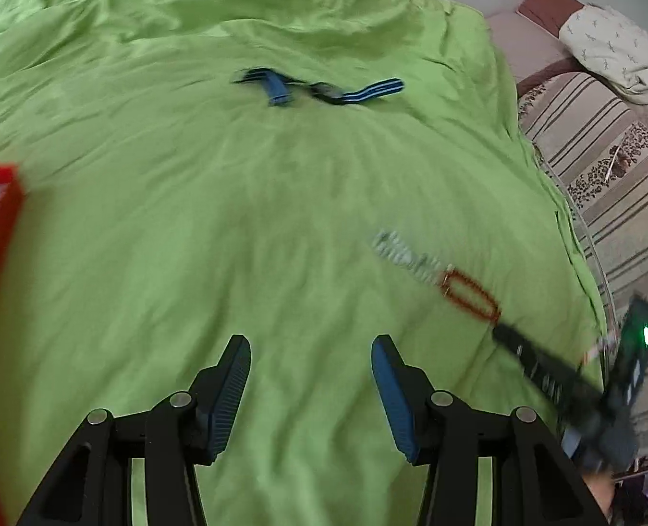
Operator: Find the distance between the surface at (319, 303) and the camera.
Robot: Depth: 7.6 inches.
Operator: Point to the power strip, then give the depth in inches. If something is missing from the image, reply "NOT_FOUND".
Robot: NOT_FOUND
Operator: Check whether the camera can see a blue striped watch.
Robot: Yes
